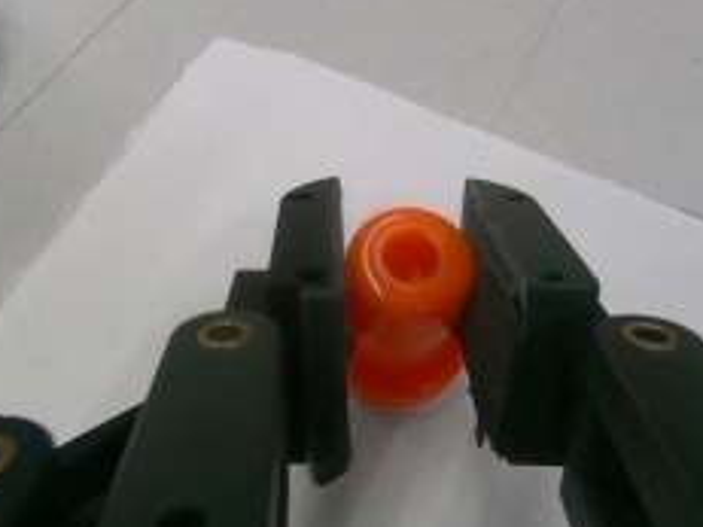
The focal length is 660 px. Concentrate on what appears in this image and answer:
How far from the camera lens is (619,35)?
16.5 cm

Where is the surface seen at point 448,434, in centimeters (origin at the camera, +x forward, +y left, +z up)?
(11.2, -1.7, -2.9)

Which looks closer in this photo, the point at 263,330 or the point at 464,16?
the point at 263,330

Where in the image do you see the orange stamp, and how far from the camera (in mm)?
[406,306], 97 mm

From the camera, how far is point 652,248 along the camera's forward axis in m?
0.134

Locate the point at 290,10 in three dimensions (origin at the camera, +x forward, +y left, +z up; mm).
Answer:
(162, 15, 60)

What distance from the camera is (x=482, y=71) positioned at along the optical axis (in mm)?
156

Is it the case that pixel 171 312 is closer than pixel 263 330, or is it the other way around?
pixel 263 330

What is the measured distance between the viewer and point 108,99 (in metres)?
0.145

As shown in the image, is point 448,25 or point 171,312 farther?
point 448,25

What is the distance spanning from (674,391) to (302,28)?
0.406 ft

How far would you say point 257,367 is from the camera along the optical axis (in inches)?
2.77

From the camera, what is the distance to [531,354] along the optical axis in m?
0.082

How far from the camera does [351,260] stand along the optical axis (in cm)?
10.1

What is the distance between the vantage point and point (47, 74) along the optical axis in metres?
0.148

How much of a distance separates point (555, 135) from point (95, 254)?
10.0 centimetres

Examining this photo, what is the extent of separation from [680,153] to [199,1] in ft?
0.383
